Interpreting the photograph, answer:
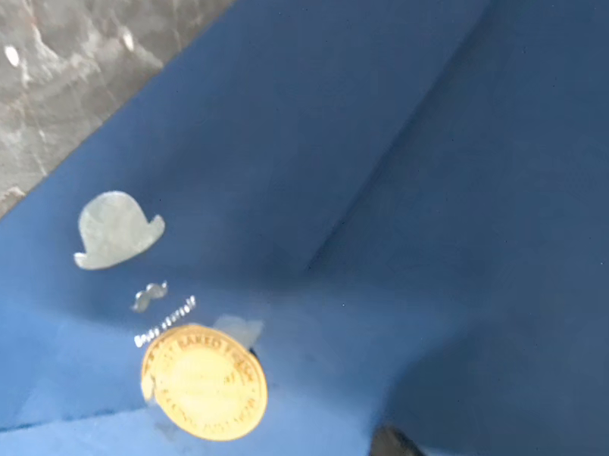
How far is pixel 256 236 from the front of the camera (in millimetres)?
104

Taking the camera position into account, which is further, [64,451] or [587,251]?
[64,451]

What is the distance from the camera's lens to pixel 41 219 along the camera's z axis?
10.6 centimetres

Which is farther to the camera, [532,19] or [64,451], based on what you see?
[64,451]

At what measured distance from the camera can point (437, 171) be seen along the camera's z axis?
3.90 inches

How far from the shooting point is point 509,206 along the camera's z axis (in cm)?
10.1

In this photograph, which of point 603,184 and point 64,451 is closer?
point 603,184

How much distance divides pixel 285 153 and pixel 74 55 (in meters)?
0.047

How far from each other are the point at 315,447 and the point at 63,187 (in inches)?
2.95

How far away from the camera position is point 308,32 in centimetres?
9.3

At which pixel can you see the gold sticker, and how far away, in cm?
(203, 383), 11.4 cm

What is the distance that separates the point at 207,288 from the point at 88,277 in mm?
28

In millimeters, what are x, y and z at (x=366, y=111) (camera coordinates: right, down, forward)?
(10, -20, 96)

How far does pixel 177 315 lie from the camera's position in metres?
0.110

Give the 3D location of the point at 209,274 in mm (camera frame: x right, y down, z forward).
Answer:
(-21, 9, 107)

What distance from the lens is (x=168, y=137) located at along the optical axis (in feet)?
0.324

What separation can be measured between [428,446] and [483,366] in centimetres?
2.0

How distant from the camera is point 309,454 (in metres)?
0.118
